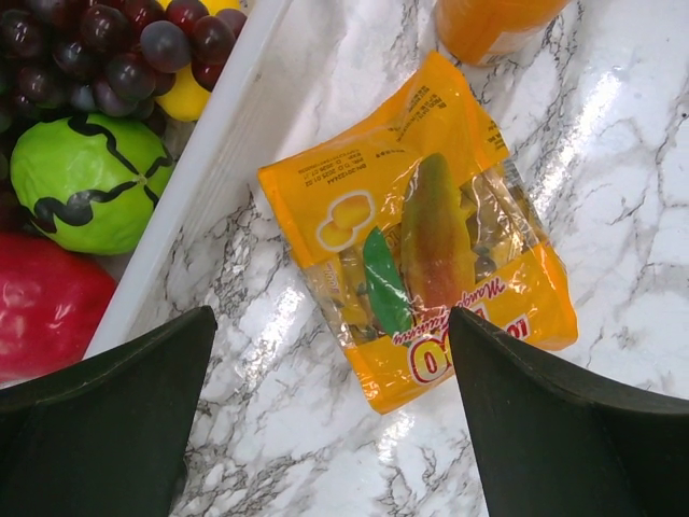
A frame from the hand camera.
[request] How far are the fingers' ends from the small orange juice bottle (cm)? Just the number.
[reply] 18.1
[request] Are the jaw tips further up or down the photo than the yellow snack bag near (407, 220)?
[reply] down
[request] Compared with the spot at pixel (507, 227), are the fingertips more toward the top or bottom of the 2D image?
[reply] bottom
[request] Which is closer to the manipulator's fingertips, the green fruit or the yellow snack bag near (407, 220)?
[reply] yellow snack bag
